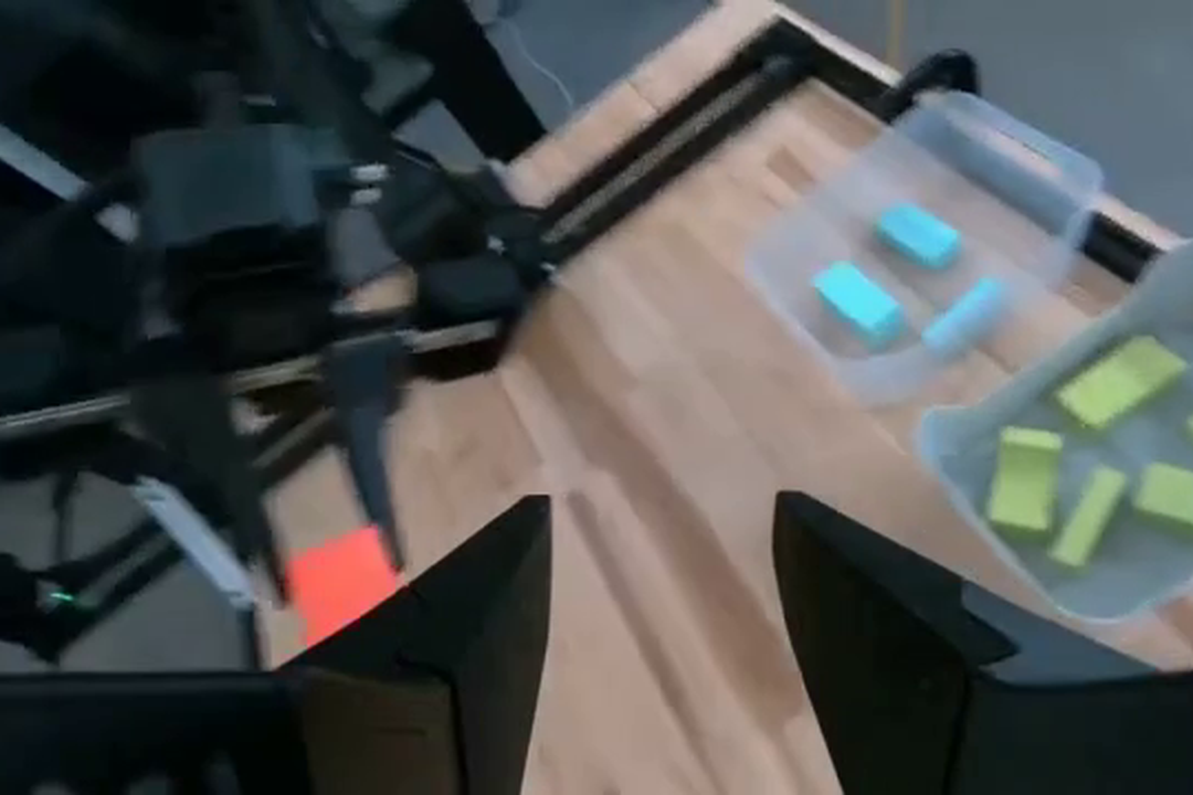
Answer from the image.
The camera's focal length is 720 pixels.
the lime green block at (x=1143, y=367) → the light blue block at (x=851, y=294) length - 7 inches
